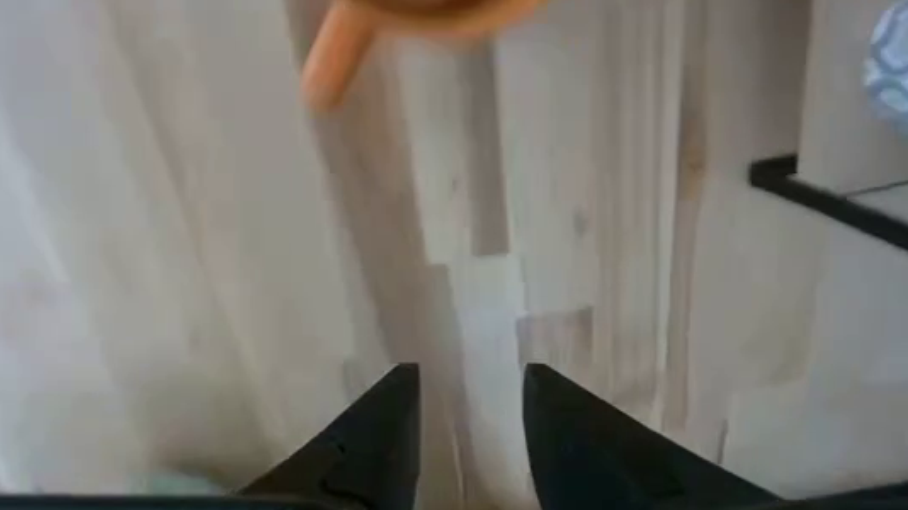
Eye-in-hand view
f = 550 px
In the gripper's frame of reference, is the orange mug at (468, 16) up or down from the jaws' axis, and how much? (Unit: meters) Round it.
Up 0.08 m.
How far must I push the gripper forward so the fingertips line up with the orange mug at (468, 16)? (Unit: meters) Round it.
~0.08 m.
